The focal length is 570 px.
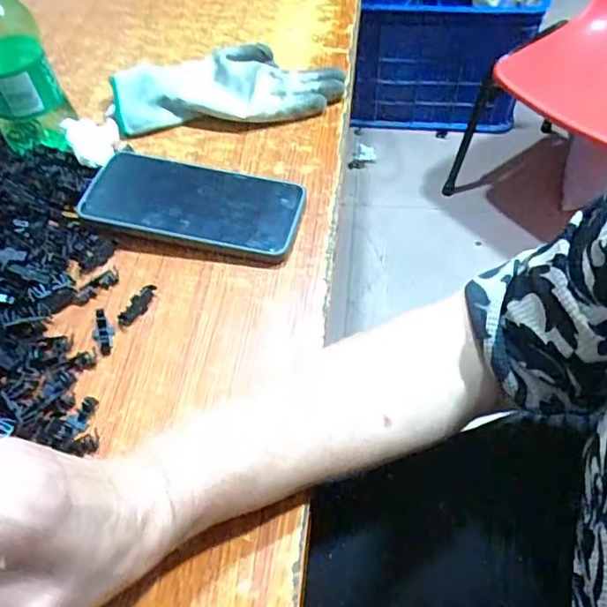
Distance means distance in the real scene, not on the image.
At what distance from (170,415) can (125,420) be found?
0.091 feet

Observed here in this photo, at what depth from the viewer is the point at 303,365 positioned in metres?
0.354

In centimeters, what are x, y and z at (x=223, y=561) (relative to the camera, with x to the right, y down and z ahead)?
(-4.2, 13.5, 29.6)

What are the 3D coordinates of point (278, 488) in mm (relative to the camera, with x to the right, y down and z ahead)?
(-13, 93, 284)

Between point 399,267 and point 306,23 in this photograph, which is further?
point 399,267

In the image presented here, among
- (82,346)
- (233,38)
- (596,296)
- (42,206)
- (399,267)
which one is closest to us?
(596,296)

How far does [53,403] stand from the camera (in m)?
0.353

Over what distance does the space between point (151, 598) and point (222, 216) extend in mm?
257

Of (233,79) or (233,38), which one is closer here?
(233,79)

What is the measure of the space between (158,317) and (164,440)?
12.5cm

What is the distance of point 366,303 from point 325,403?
0.879 m

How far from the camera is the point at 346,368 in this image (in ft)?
1.090

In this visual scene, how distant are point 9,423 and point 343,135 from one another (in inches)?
13.95

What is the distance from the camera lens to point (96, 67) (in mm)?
595

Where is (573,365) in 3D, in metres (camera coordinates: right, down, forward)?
(0.137, 0.032, 0.288)

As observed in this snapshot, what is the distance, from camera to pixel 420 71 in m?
1.407

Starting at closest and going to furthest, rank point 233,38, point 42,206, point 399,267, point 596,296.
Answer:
1. point 596,296
2. point 42,206
3. point 233,38
4. point 399,267

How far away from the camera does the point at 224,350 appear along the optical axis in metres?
0.377

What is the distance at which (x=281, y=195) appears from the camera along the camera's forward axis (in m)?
0.445

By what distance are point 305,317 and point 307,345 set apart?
0.028 metres

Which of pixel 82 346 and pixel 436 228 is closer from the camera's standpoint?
pixel 82 346

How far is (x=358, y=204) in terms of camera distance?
1.320m

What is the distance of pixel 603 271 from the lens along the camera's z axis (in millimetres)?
258
